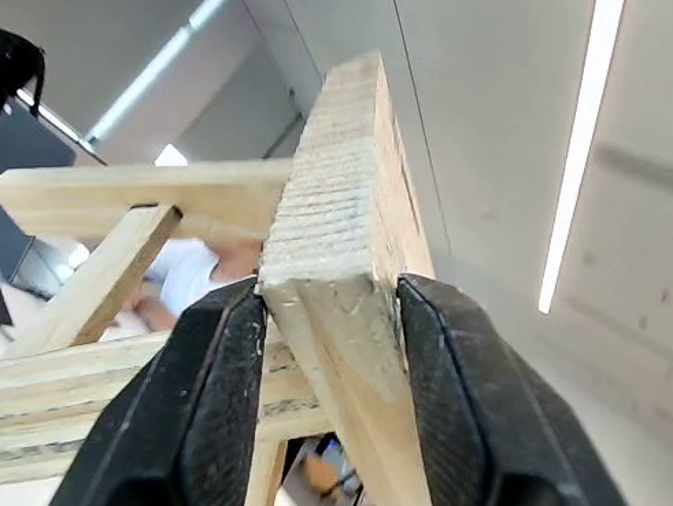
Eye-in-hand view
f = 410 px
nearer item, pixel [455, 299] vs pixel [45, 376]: Pixel [455, 299].
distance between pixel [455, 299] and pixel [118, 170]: 17.7 centimetres.
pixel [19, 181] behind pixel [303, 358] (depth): 9.3 centimetres.
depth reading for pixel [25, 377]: 11.8 centimetres.
